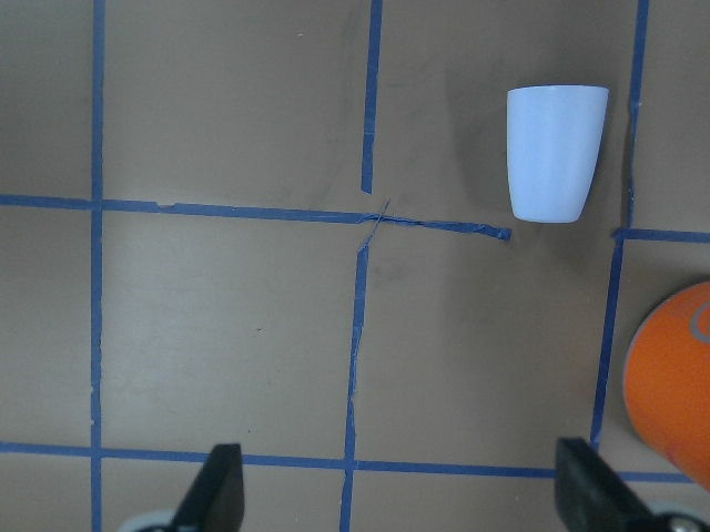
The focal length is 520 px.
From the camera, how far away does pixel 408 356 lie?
19.24 inches

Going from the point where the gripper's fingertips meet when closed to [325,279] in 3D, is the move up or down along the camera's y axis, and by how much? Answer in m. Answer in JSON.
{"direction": "up", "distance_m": 0.047}

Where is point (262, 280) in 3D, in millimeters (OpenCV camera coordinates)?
(-87, 12, 478)

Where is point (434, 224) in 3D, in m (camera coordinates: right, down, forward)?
(0.072, -0.040, 0.475)

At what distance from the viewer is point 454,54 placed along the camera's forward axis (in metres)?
0.457

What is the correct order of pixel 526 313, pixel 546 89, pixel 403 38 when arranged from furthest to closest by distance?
pixel 526 313, pixel 403 38, pixel 546 89

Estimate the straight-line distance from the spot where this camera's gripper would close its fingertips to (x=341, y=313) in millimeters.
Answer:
324

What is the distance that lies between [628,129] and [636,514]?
1.449ft

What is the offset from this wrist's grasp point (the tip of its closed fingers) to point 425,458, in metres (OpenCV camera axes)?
(0.055, 0.128, 0.340)

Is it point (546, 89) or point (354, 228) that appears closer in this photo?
point (546, 89)

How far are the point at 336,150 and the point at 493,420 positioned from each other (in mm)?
297

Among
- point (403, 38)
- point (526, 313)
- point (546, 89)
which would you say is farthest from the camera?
point (526, 313)

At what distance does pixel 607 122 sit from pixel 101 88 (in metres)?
0.455

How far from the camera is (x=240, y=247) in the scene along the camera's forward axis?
47.4cm

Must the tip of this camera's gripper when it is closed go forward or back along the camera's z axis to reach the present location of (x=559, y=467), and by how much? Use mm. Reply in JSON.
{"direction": "back", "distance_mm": 18}

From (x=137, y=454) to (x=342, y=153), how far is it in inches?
13.74

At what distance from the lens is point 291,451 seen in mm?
498

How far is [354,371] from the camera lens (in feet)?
1.607

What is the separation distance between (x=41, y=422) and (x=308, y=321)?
27.5 cm

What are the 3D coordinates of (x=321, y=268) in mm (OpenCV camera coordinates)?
(-33, 1, 478)

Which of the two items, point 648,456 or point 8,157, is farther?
point 648,456

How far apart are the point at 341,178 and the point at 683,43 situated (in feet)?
1.083

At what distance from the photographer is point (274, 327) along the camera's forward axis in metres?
0.484

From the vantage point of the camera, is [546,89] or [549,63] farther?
[549,63]

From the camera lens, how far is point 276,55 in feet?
1.491

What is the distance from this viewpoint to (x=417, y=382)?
1.613ft

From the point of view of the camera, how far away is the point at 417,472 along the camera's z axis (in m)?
0.502
